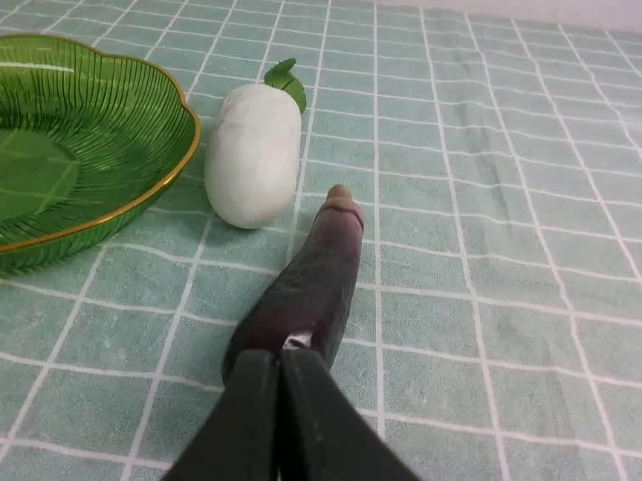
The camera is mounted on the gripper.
Edge to edge, the radish at <250, 170> spans 4.9 cm.
The range from the camera to the radish at <250, 170> is 35.3 cm.
